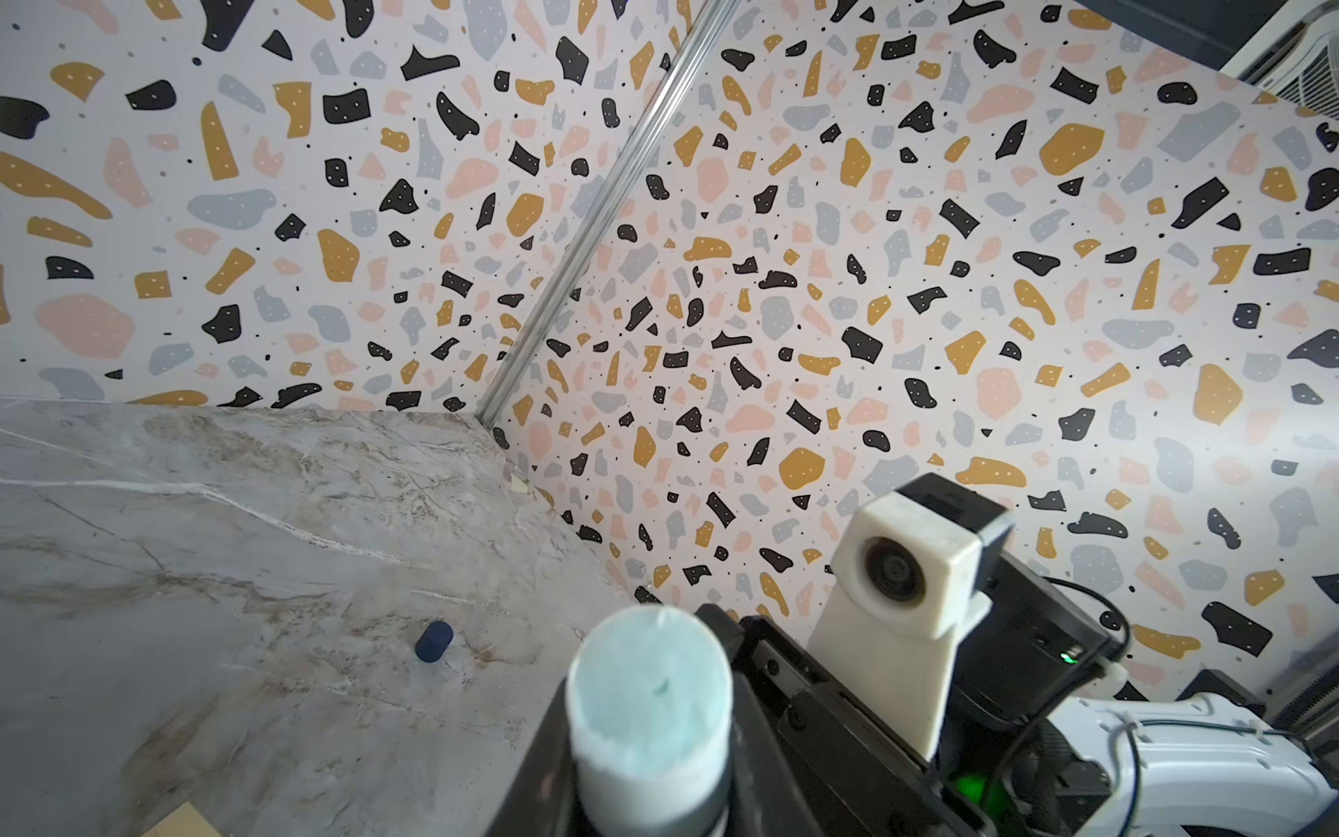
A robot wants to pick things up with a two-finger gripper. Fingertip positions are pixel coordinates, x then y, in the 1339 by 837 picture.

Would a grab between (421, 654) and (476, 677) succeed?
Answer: No

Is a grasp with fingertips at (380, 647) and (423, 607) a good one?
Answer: No

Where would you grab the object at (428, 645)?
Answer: [[409, 634], [452, 659]]

